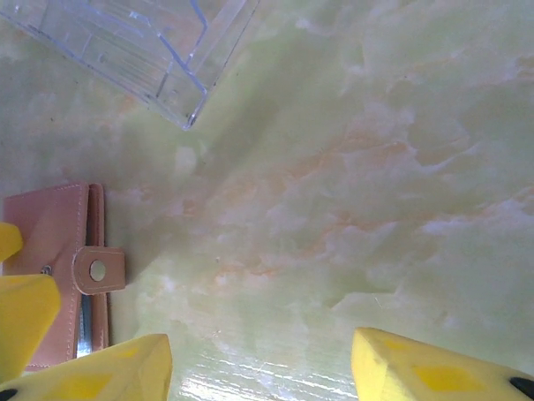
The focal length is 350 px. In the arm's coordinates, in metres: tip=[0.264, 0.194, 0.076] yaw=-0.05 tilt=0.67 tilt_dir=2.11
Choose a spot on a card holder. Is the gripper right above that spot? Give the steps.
Card holder: pixel (58, 220)
Going straight down, the gripper lands at: (319, 309)
Error right in the image ≈ -0.148 m
Error up in the image ≈ 0.047 m
Image right, in the arm's axes = (cos(yaw), sin(yaw)) = (cos(-0.05), sin(-0.05)) = (0.999, -0.050)
Image up, in the arm's axes = (-sin(yaw), cos(yaw)) = (0.050, 0.999)
Move = error right * image right + error up * image up = -0.148 * (0.999, -0.050) + 0.047 * (0.050, 0.999) = (-0.146, 0.054) m
Goal = tip + move = (0.264, 0.194) + (-0.146, 0.054) = (0.118, 0.248) m
Length of the move = sqrt((-0.146)^2 + 0.054^2) = 0.156 m
Lined up (within 0.02 m)? 0.156 >= 0.02, so no
